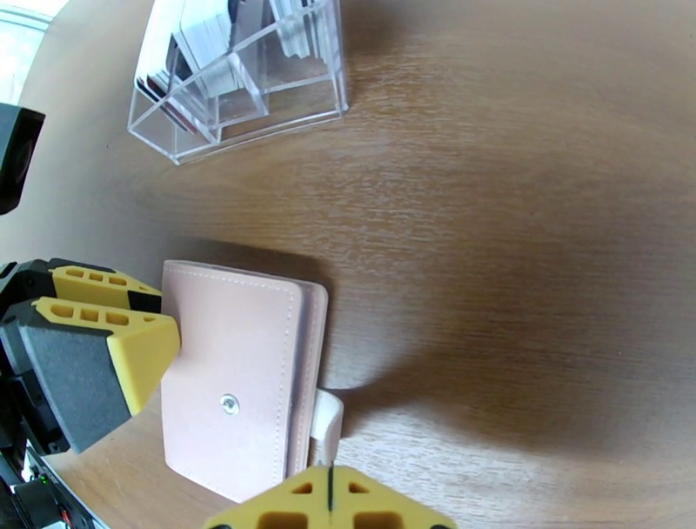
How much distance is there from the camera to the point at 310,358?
0.133 metres

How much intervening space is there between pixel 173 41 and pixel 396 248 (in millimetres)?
114

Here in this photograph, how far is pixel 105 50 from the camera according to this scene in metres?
0.206

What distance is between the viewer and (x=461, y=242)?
119 mm

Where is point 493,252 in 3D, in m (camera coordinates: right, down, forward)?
(0.051, -0.012, 0.115)

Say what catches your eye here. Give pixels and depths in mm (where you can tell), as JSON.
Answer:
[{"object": "clear slotted plastic card rack", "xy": [286, 96]}, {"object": "thin rectangular plastic credit cards", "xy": [204, 44], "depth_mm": 90}, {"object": "card holder", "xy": [235, 364], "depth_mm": 137}, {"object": "metal snap stud", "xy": [230, 403], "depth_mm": 139}, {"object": "brown wooden table", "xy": [523, 260], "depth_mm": 111}]

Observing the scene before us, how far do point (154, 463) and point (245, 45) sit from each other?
23.3 centimetres

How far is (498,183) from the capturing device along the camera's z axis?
11.2 cm

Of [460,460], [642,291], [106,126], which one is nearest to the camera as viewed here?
[642,291]

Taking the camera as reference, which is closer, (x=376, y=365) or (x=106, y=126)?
(x=376, y=365)

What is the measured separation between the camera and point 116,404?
0.110 metres

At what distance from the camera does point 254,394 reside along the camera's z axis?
5.31 inches

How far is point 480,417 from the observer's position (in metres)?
0.119

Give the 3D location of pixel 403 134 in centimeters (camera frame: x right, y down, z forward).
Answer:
(2.3, -5.6, 12.3)

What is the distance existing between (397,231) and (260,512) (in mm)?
98

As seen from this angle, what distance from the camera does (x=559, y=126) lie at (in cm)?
10.1

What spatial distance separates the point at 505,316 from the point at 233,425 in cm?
11.3

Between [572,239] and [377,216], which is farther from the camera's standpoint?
[377,216]
